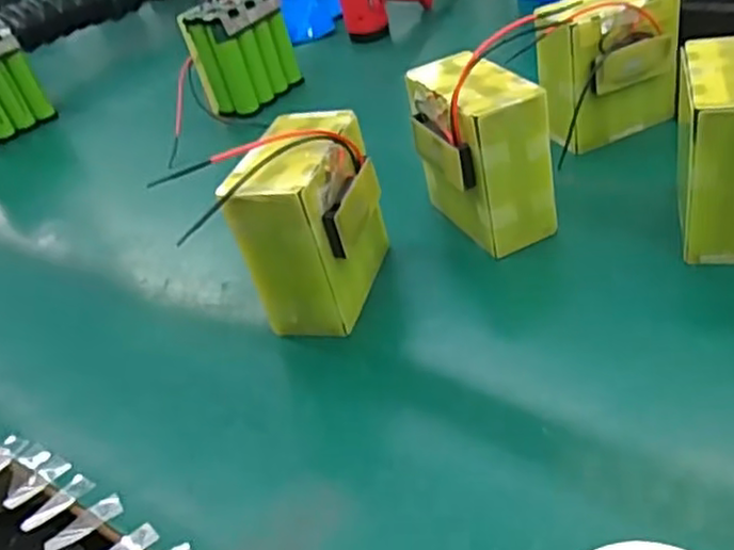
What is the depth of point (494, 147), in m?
0.636
